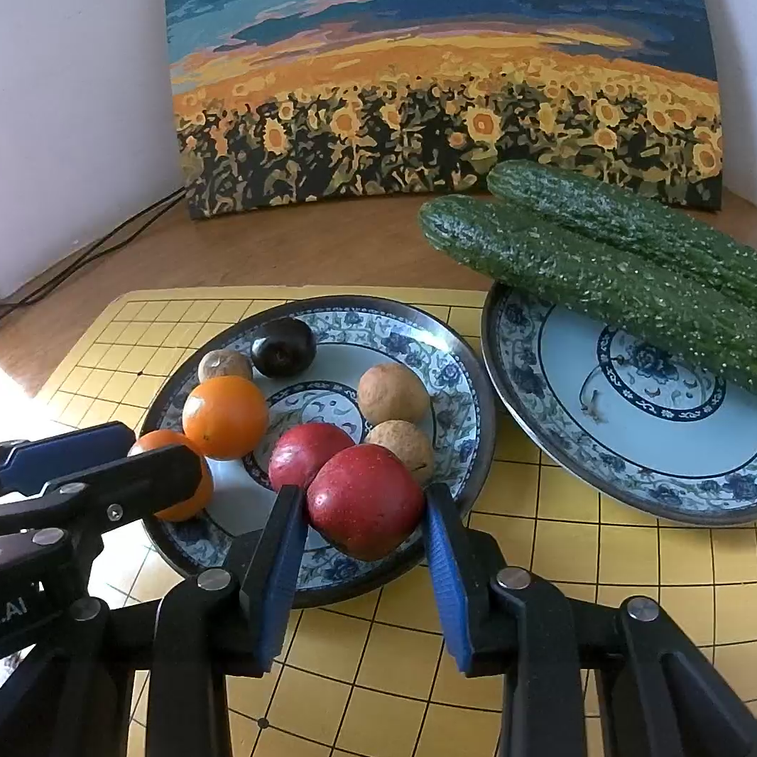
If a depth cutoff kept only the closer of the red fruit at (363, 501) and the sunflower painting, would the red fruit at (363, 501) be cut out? No.
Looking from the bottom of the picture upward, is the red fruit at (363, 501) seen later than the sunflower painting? No.
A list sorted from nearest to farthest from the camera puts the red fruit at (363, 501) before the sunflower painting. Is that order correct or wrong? Correct.
